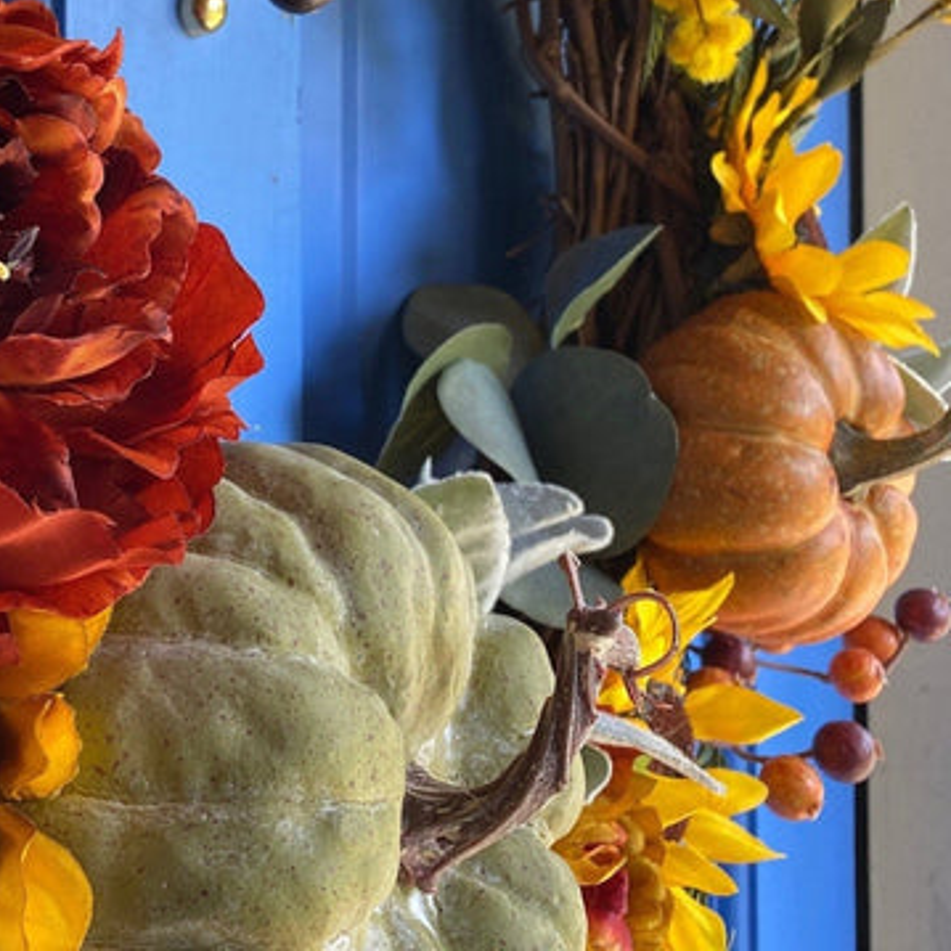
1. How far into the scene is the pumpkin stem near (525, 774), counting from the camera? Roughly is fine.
about 532 mm
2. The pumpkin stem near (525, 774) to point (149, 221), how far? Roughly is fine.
about 133 mm
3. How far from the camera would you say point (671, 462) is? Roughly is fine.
about 757 mm
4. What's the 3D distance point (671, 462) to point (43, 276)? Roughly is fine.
about 316 mm
